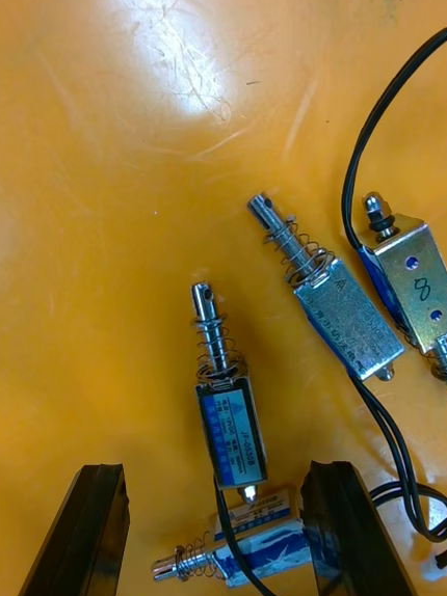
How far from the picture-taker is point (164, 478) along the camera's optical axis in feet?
0.41

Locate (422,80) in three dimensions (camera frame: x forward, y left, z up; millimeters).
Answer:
(95, -47, 52)

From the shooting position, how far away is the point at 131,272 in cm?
10.7

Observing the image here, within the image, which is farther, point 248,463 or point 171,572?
point 171,572

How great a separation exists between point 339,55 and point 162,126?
0.146 feet

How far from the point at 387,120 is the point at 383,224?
2.6cm

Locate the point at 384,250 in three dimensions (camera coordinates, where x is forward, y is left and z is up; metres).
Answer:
(0.092, -0.036, 0.011)

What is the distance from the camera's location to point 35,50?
0.09 metres

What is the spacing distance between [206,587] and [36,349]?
9.9 cm

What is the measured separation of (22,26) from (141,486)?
0.13 m

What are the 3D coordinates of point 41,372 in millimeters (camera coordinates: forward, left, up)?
(115, 52, -21)

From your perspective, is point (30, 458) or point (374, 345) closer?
point (374, 345)

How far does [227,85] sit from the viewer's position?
94 millimetres

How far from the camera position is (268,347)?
0.374ft

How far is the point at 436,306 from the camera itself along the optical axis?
96mm

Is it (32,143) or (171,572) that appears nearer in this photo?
(32,143)

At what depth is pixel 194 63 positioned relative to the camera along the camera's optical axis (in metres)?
0.09

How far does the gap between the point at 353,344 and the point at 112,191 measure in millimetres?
70

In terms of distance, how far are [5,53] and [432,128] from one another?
0.338ft

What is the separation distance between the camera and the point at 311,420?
0.396 ft

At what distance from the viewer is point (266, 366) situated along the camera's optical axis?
0.12m
